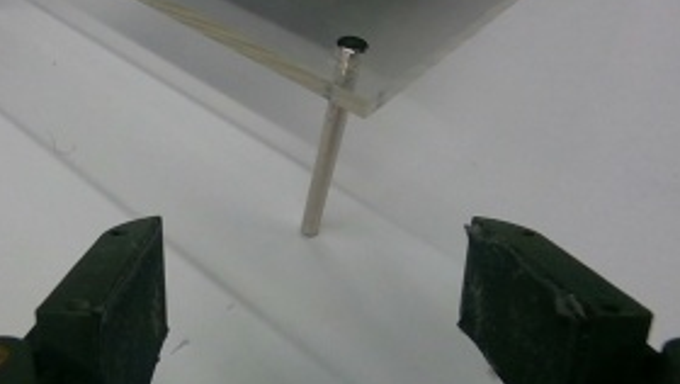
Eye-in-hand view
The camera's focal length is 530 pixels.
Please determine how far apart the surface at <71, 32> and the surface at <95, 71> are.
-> 3.4 cm
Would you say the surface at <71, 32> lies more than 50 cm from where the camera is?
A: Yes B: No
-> B: No
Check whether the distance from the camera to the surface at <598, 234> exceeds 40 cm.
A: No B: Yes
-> A: No
